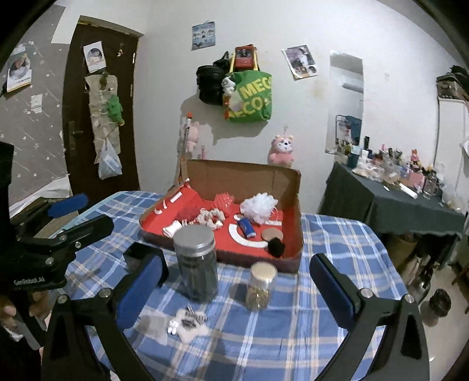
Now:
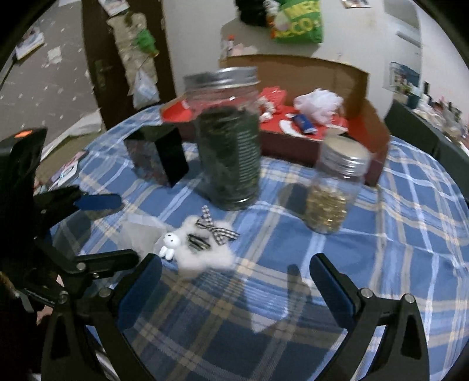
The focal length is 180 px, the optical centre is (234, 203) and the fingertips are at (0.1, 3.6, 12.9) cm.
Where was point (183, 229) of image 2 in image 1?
[178, 317]
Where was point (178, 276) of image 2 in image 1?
[181, 342]
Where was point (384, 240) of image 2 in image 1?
[297, 309]
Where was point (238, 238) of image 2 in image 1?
[209, 319]
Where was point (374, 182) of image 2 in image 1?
[295, 271]
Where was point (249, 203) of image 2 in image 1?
[212, 298]
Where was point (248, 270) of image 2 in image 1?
[218, 335]
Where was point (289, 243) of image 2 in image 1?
[238, 320]
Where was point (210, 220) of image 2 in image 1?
[192, 311]
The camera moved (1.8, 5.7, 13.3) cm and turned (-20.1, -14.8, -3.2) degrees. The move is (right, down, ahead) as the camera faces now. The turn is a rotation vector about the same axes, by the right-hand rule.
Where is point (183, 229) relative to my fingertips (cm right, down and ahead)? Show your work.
In image 1: (178, 317)
Lens distortion: too large to triangulate
Depth: about 15.0 cm
Right of the camera: about -4.4 cm
Down from the camera: about 2.3 cm
Offset = (right, down, depth) - fingertips = (-4.4, 2.3, 15.0) - (0.1, 3.6, 12.9) = (-4.5, -1.3, 2.1) cm
Is that point where the fingertips would close? no
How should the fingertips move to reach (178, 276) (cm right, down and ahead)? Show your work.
In image 1: (181, 342)
Lens distortion: too large to triangulate
Depth: about 13.3 cm
Right of the camera: about -4.6 cm
Down from the camera: about 5.9 cm
Offset = (right, down, depth) - fingertips = (-4.6, 5.9, 13.3) - (0.1, 3.6, 12.9) = (-4.7, 2.3, 0.4) cm
Is that point where the fingertips would close? no
